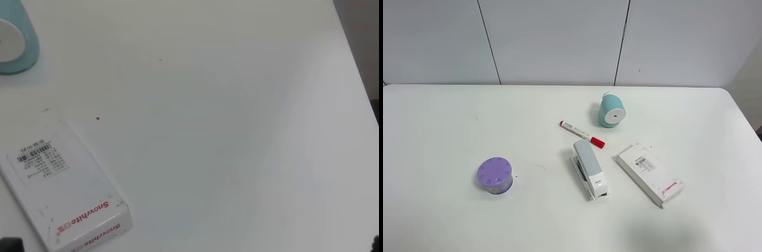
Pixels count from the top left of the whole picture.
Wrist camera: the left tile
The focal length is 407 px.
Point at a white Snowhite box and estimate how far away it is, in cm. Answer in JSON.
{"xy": [57, 186], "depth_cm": 34.5}
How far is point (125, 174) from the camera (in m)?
0.382
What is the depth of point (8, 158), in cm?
36.1
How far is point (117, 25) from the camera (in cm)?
48.5
